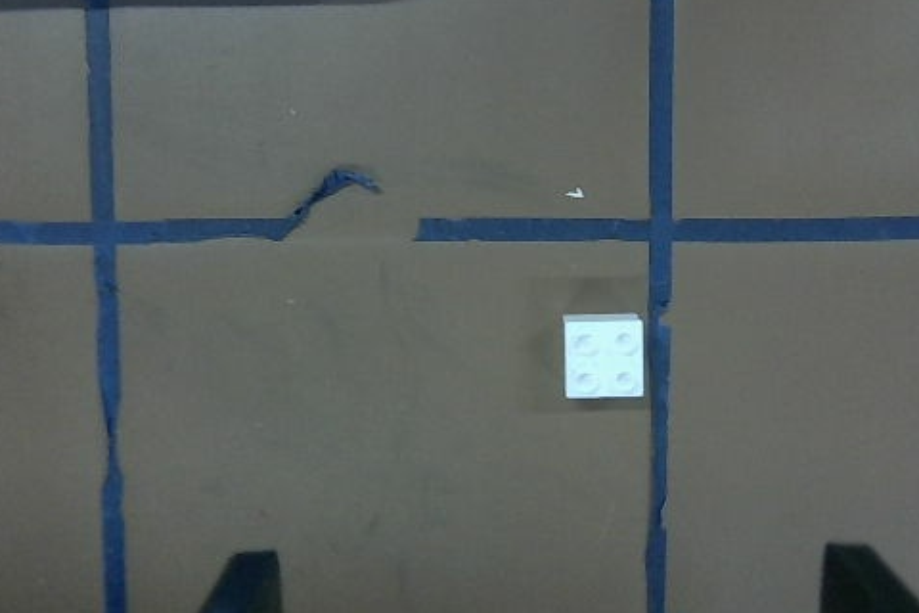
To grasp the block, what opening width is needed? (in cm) 3.1
